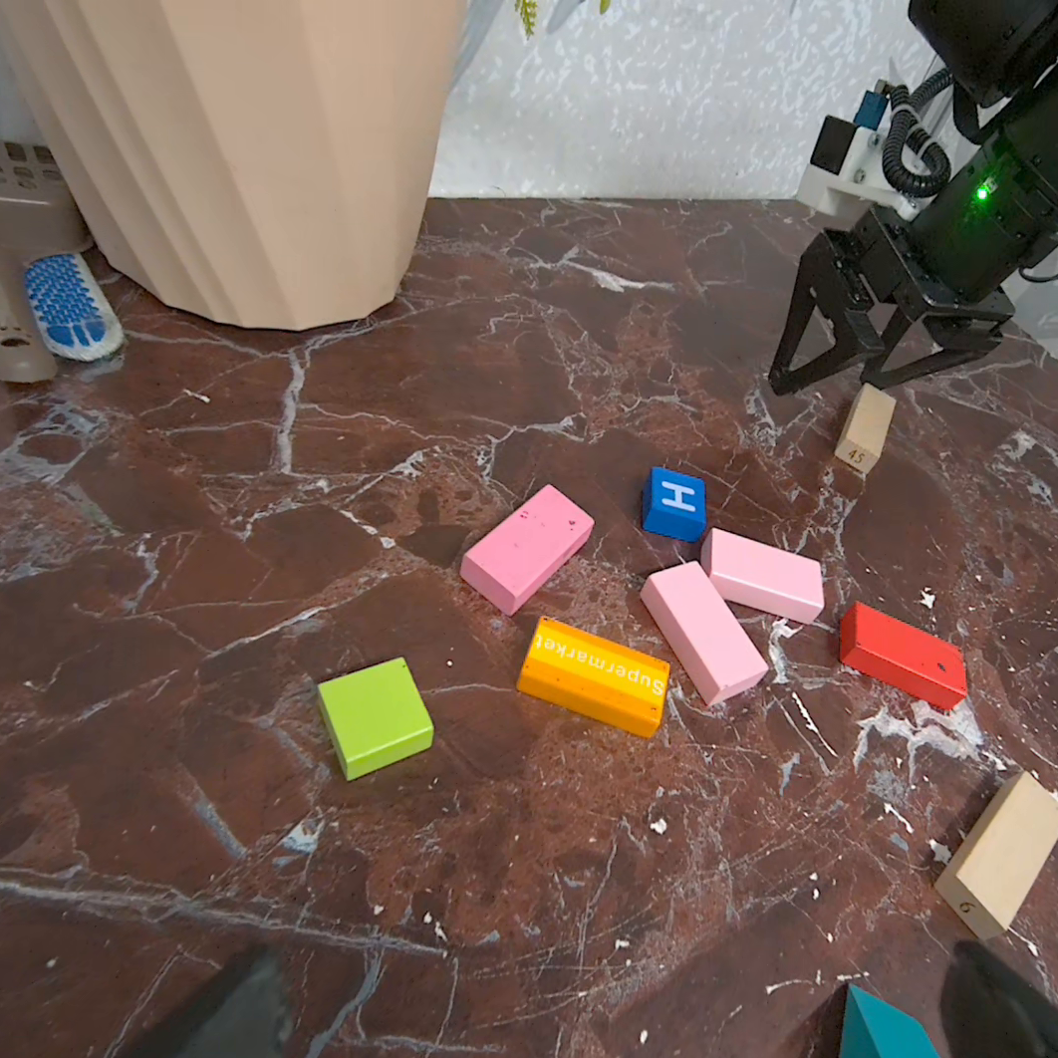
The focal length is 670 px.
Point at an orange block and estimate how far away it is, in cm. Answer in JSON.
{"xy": [589, 674], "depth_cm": 26.4}
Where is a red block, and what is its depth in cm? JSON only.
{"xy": [888, 650], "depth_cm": 32.6}
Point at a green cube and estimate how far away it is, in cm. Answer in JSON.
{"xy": [370, 703], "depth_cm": 23.3}
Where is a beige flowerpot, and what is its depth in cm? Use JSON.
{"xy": [236, 122], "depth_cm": 25.7}
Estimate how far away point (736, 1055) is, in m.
0.218
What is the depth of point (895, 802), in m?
0.293
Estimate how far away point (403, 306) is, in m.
0.390
